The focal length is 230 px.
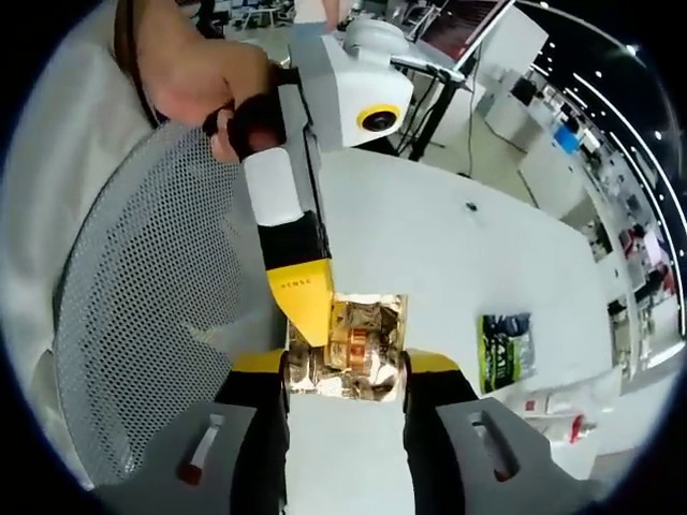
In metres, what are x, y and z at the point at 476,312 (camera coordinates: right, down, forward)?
(0.187, 0.086, 0.279)

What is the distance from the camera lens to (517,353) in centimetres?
25.8

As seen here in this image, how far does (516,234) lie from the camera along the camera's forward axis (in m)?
0.39

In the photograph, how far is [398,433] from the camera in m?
0.19

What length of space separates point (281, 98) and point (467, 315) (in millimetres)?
317

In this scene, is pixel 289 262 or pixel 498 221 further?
pixel 498 221

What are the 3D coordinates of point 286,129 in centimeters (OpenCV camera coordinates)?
(-2.6, -5.5, 8.8)

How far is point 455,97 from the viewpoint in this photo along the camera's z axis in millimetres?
1327

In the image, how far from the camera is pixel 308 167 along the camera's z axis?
0.10 m

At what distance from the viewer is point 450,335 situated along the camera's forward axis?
256mm

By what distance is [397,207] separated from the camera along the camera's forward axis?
1.087ft

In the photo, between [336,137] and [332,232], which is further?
[332,232]

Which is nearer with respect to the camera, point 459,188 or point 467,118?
point 459,188

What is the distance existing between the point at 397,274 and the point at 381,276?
2.3 cm

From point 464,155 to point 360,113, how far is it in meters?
2.34

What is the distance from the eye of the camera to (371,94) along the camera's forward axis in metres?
0.10

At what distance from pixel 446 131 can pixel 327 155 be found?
1844 mm

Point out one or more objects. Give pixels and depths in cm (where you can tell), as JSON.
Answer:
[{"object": "flat clear packet", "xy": [350, 346]}, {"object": "green packet", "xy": [507, 350], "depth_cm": 25.7}]
